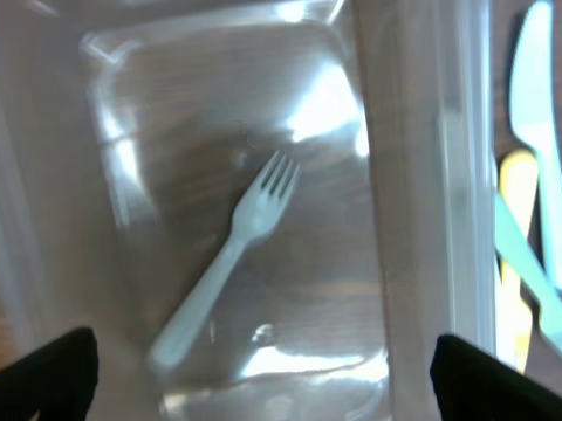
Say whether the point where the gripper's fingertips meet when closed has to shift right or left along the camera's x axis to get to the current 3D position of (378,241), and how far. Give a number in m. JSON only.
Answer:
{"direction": "right", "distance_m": 0.067}

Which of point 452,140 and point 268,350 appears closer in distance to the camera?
point 452,140

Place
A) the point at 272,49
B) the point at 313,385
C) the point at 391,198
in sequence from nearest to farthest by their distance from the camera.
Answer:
the point at 272,49
the point at 391,198
the point at 313,385

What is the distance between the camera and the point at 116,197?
236 millimetres

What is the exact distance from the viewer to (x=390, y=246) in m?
0.25

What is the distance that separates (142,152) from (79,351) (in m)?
0.17

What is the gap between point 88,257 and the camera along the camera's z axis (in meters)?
0.24

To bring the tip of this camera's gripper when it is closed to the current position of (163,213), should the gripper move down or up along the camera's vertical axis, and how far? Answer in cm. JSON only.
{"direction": "up", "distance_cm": 3.2}

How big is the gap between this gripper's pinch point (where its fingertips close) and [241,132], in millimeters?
160

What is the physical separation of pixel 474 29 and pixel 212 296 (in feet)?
0.75

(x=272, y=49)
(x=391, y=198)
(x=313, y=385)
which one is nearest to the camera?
(x=272, y=49)

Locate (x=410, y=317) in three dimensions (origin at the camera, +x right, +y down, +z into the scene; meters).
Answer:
(0.087, 0.072, 0.259)

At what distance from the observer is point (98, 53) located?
0.22 meters

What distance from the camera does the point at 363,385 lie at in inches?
10.58

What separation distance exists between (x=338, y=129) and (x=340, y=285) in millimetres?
102

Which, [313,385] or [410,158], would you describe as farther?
[313,385]

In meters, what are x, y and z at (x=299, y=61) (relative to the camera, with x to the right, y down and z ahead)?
(0.011, -0.088, 0.224)

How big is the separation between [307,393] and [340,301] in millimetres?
73

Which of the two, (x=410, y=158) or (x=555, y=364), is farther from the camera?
(x=555, y=364)

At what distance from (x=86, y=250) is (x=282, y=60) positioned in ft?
0.57

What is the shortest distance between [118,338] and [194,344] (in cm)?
5.2

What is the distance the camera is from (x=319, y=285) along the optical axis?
253mm

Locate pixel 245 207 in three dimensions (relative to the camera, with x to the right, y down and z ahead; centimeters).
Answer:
(-2.3, -0.2, 24.0)

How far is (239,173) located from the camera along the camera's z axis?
0.24 m

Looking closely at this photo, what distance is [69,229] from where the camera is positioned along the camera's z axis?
23.9 cm

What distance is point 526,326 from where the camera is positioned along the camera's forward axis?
255 mm

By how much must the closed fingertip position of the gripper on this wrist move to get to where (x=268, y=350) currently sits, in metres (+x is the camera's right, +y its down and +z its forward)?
(-0.004, 0.062, 0.166)
